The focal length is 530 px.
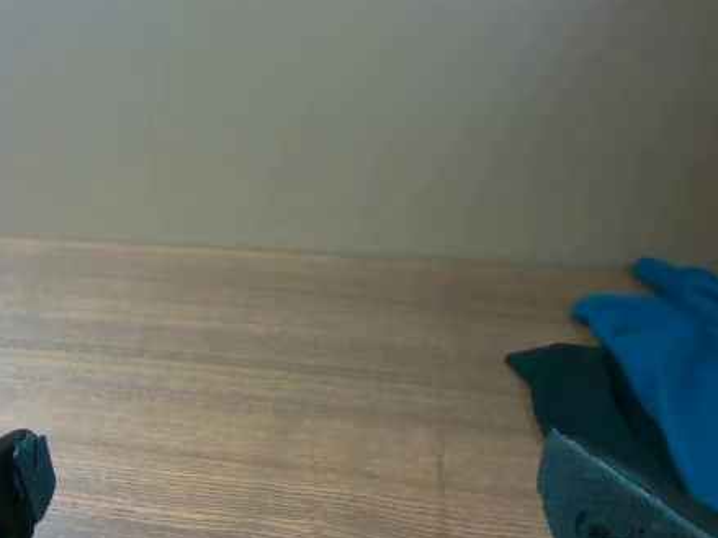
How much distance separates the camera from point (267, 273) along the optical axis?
57.2cm

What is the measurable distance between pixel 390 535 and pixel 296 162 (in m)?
0.39

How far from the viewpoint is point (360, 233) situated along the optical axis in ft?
2.00

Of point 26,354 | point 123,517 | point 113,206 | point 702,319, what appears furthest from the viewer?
point 113,206

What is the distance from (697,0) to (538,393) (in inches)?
15.22

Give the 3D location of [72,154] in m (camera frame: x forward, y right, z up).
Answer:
(0.561, -0.322, 0.129)

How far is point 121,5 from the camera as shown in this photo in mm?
493

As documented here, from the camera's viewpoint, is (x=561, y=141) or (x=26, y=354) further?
(x=561, y=141)

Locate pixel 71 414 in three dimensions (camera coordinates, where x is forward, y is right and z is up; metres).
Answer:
(0.356, -0.205, -0.104)

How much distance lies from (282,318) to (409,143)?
22.8 centimetres

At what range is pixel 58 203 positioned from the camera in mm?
589

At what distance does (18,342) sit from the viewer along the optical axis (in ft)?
1.40

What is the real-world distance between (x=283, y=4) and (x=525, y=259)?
378 millimetres

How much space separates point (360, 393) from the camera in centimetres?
40.6

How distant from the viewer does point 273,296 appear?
0.53 metres

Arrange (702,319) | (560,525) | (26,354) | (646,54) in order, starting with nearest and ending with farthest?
(560,525) < (26,354) < (702,319) < (646,54)

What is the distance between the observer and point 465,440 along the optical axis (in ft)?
1.22

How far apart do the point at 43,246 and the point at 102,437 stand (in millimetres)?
362

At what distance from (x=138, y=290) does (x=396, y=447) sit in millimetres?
311

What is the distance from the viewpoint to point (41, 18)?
494 mm

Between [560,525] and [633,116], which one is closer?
[560,525]

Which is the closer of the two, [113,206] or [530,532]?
[530,532]

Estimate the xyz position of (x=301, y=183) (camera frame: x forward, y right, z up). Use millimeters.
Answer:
(583, -65, 94)
